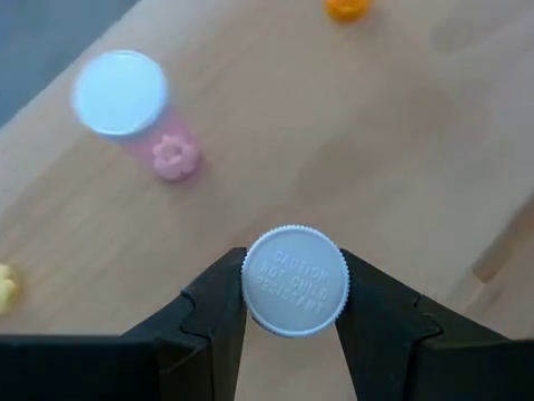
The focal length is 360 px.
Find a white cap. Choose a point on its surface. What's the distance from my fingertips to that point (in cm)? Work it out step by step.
Where the fingertips would meet: pixel (295, 266), depth ~ 11.0 cm
White cap: pixel (295, 282), depth ~ 9.2 cm
Forward = object depth - fingertip depth = 9.2 - 11.0 = -1.8 cm
Right of the fingertips ~ -0.1 cm
Down from the fingertips ~ 0.1 cm
Distance = sqrt(forward**2 + right**2 + down**2) = sqrt((-1.8)**2 + (-0.1)**2 + 0.1**2) = 1.8 cm
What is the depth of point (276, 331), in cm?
9.0
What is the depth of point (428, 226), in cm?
14.9
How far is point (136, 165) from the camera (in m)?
0.160
